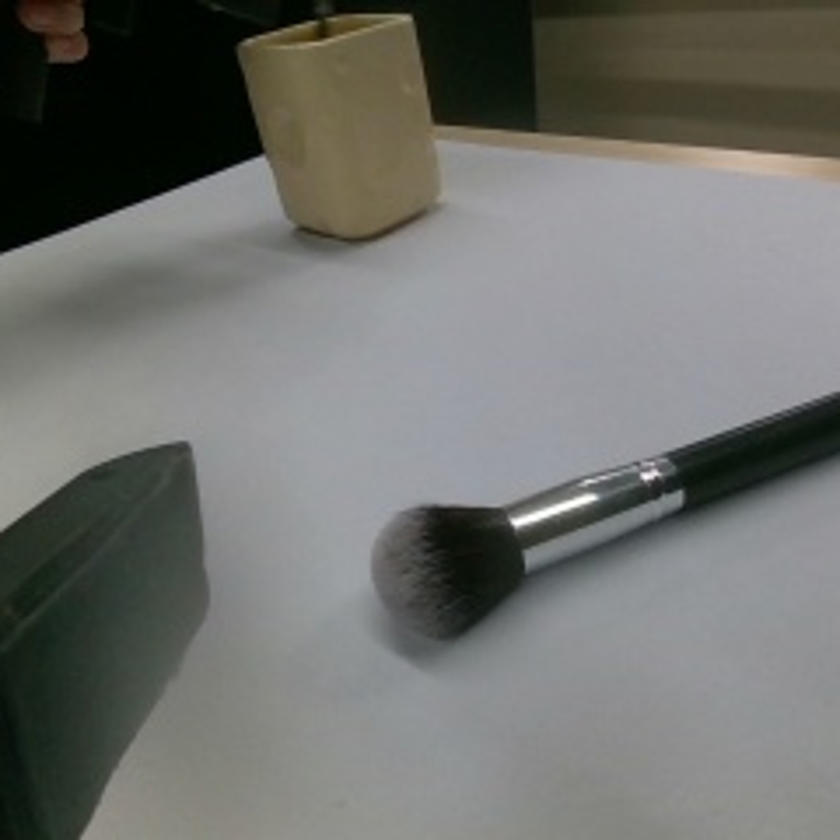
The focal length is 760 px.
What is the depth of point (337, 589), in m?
0.219
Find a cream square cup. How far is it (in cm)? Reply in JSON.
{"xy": [341, 99], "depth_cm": 39.8}
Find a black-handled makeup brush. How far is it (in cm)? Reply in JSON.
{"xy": [456, 554], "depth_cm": 19.3}
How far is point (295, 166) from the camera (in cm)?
43.2
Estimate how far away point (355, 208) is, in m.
0.430
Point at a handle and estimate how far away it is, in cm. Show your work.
Pixel: (799, 435)
Opposite edges: (773, 415), (792, 467)
Apparent size = sqrt((792 - 773)**2 + (467 - 415)**2) = 55 px
Actual size ~ 1.7 cm
Depth = focal length * actual size / apparent size = 760 * 1.7 / 55 = 23.5 cm
